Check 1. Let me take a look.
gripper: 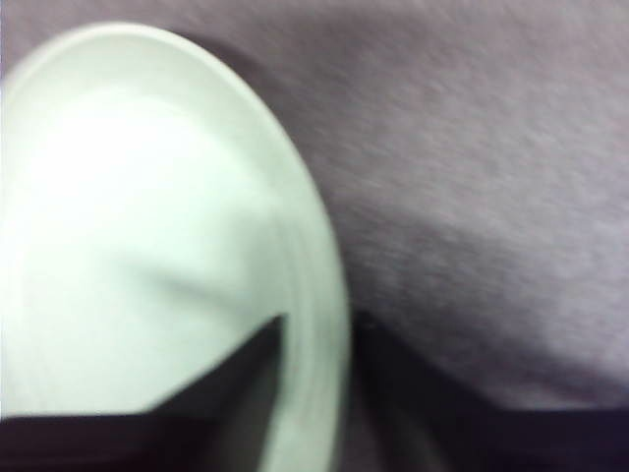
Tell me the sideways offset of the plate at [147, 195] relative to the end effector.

Left by 6 cm

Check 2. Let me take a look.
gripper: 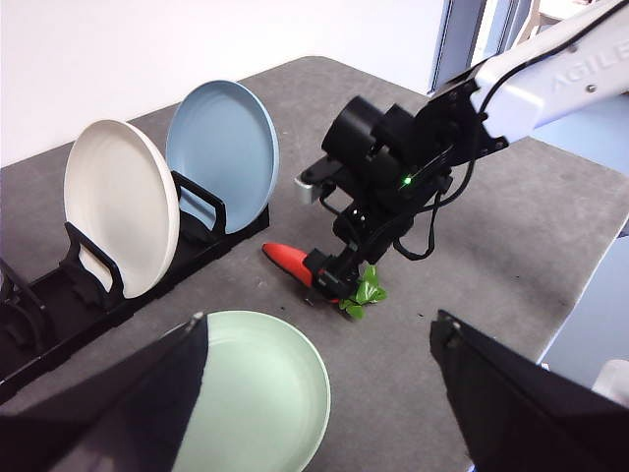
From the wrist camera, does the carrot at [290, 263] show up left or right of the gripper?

Left

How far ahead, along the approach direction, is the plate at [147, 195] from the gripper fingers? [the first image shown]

4 cm

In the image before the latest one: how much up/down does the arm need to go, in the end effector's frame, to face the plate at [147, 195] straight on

Up by 3 cm

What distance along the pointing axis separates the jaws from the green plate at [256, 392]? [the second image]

25 cm

